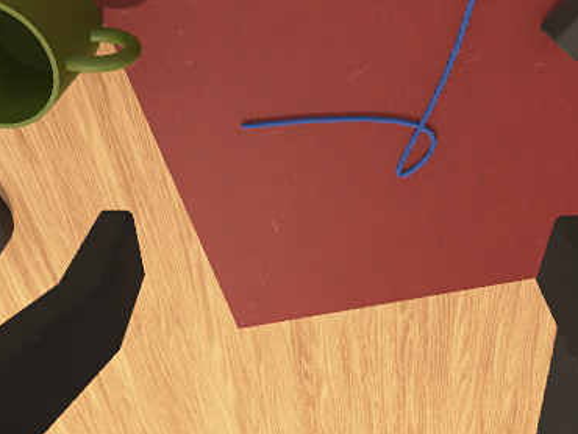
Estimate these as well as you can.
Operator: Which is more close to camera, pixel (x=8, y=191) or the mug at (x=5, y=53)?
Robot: mug at (x=5, y=53)
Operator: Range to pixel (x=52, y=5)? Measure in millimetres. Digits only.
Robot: 333
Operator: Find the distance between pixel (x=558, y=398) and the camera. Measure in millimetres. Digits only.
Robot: 1993
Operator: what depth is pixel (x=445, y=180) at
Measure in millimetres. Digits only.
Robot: 460
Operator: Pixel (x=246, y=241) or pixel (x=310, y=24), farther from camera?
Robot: pixel (x=246, y=241)
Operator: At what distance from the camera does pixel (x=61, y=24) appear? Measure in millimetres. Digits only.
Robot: 333
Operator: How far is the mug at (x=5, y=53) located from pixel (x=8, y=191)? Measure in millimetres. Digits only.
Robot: 125
